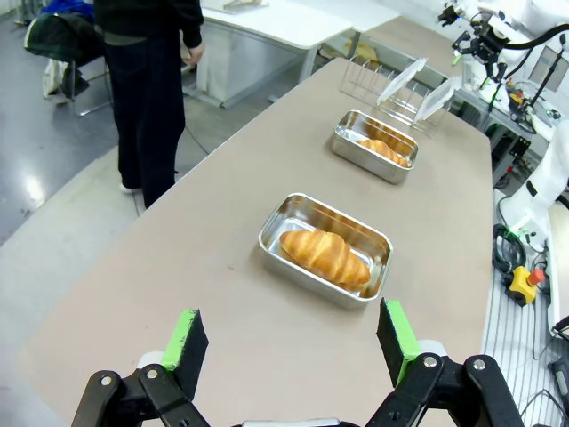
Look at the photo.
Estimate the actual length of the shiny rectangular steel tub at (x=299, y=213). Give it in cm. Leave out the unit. 18.8
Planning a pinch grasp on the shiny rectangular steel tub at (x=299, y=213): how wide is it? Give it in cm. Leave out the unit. 12.6
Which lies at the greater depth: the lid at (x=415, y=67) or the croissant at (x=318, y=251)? lid
